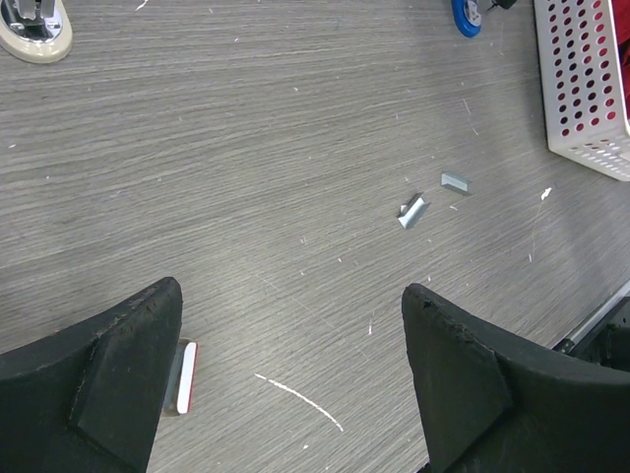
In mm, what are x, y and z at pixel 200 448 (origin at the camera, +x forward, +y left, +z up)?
(237, 65, -121)

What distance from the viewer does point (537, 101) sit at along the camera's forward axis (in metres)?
0.519

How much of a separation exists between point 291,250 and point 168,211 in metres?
0.087

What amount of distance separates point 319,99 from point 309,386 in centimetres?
21.1

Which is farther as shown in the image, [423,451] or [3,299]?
[423,451]

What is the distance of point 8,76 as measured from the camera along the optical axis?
212mm

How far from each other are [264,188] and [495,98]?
31.4cm

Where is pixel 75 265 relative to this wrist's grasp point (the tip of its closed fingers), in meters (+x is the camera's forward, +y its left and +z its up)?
(0.067, 0.117, 0.004)

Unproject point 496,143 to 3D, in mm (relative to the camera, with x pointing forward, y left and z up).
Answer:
(455, -191, 98)

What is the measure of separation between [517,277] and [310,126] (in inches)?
10.58

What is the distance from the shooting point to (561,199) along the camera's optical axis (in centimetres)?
51.3

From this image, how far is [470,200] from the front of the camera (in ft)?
1.358

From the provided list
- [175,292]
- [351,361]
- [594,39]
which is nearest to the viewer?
[175,292]

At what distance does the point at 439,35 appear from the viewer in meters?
0.429

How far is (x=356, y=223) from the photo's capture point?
1.080 ft

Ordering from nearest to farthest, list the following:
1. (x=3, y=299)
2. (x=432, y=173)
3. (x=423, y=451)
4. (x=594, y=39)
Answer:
(x=3, y=299) < (x=423, y=451) < (x=432, y=173) < (x=594, y=39)

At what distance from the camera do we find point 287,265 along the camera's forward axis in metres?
0.289

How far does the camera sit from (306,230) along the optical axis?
30.2cm

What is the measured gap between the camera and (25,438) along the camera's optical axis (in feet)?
0.202

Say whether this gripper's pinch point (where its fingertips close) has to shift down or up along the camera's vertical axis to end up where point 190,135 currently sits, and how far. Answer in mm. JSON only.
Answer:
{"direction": "up", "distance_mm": 82}

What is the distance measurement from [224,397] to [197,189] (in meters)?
0.127

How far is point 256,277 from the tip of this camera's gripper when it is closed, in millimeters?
129

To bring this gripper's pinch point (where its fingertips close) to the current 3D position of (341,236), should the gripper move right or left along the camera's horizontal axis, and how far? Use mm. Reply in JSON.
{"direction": "right", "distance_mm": 28}

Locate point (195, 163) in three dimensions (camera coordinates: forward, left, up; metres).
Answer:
(0.263, 0.075, 0.046)

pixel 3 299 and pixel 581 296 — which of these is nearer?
pixel 3 299

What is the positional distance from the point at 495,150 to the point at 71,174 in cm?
39.8

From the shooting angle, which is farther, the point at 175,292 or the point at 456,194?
the point at 456,194
